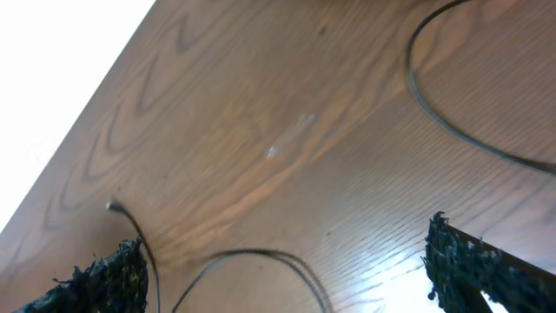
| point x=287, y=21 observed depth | 35 cm |
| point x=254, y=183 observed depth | 39 cm |
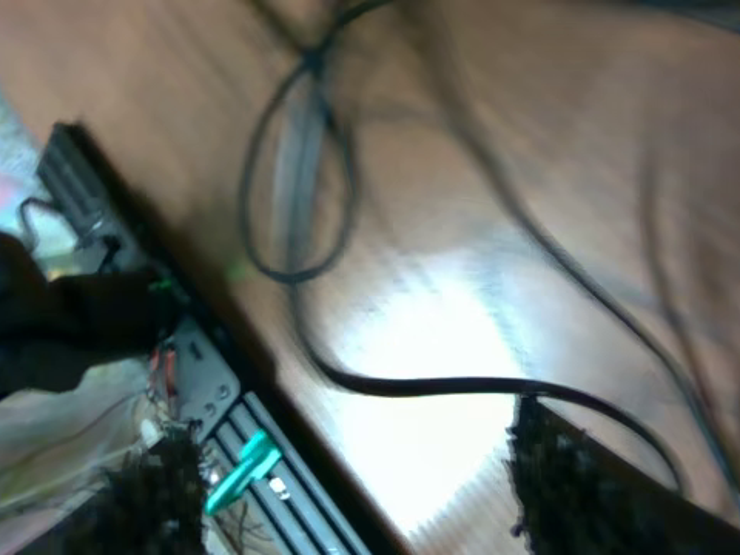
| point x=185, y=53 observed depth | 36 cm |
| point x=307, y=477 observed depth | 31 cm |
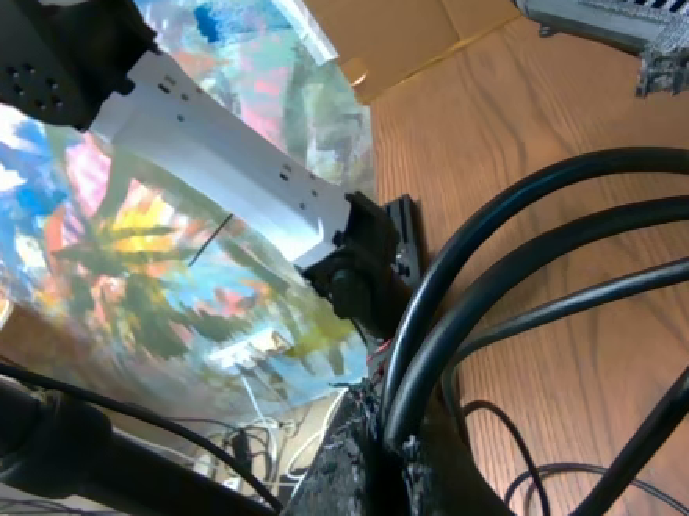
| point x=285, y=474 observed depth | 161 cm |
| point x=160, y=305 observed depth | 139 cm |
